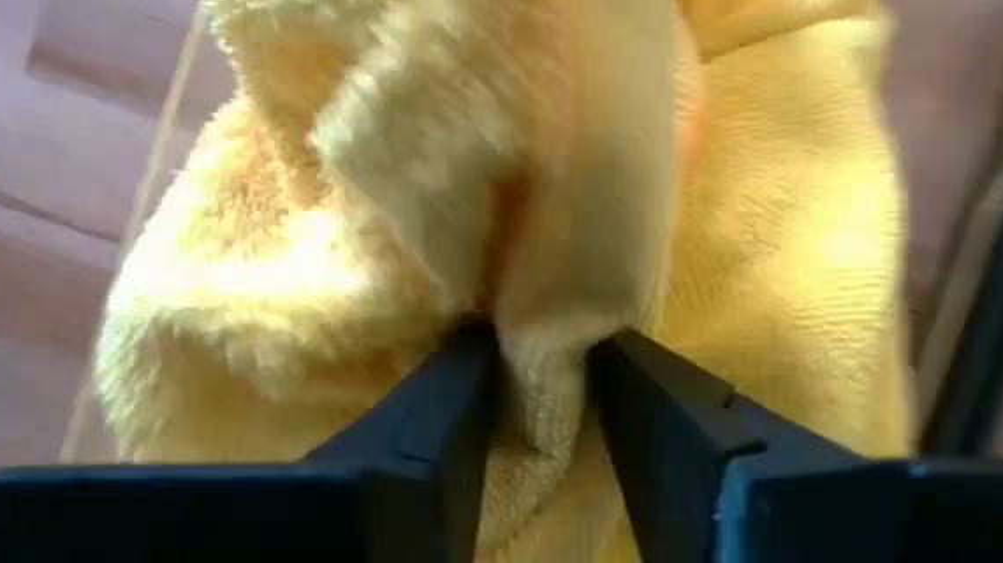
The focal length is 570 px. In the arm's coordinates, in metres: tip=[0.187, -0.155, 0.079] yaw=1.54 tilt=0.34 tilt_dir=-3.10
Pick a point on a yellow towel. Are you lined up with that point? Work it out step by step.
Yellow towel: at (539, 307)
Spot straight below the gripper: (551, 345)
Gap right in the picture ≈ -0.003 m
Gap up in the picture ≈ 0.010 m
Picture right, in the arm's axes = (cos(yaw), sin(yaw)) = (cos(1.54), sin(1.54)) = (0.031, 1.000)
Picture up, in the arm's axes = (-sin(yaw), cos(yaw)) = (-1.000, 0.031)
Move = gap right × picture right + gap up × picture up = -0.003 × (0.031, 1.000) + 0.010 × (-1.000, 0.031) = (-0.010, -0.003) m
Goal = tip + move = (0.187, -0.155) + (-0.010, -0.003) = (0.177, -0.158) m
Distance to move = √((-0.010)² + (-0.003)²) = 0.010 m
Lined up (within 0.02 m)? 0.010 < 0.02, so yes
